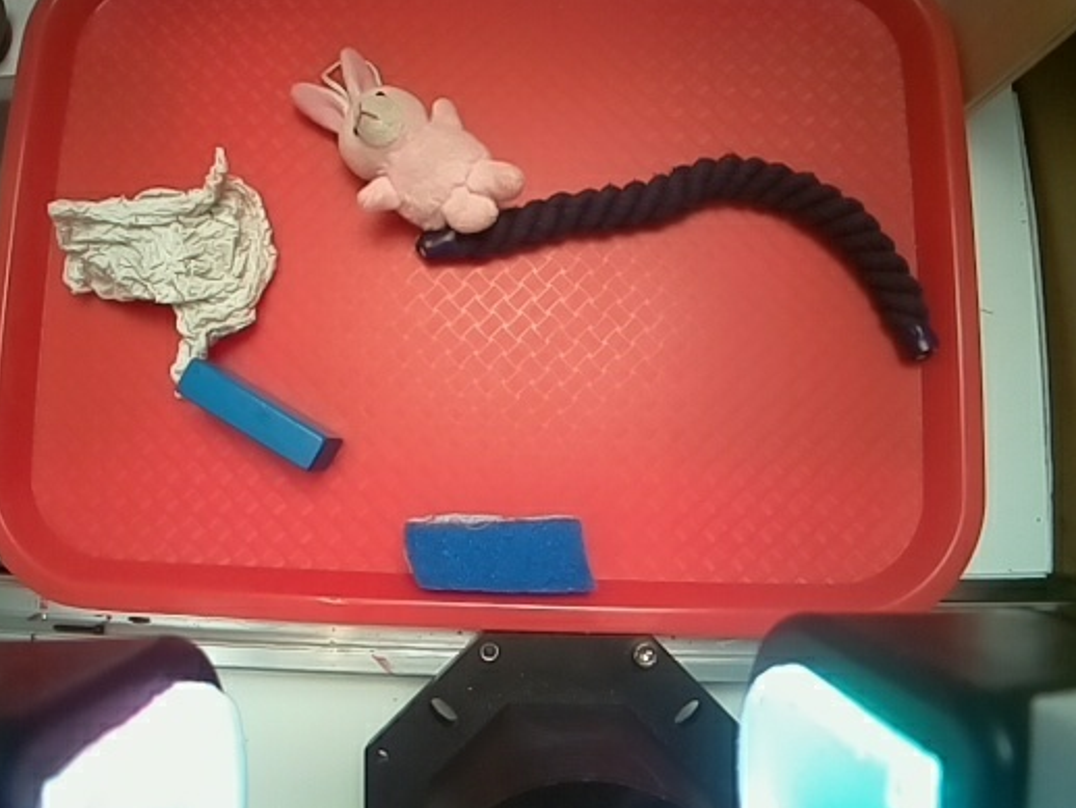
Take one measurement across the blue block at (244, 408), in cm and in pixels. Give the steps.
Physical size ≈ 6.5 cm
Edges: (184, 372), (329, 461)
Size in the image = √((329 - 184)² + (461 - 372)²) = 170 px
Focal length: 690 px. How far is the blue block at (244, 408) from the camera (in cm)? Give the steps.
Depth = focal length × physical size / size in the image = 690 × 6.5 / 170 = 26.4 cm
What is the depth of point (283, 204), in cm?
28.9
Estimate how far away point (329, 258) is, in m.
0.287
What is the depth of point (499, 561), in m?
0.258
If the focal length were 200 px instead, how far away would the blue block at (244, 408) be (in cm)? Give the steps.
Depth = focal length × physical size / size in the image = 200 × 6.5 / 170 = 7.6 cm
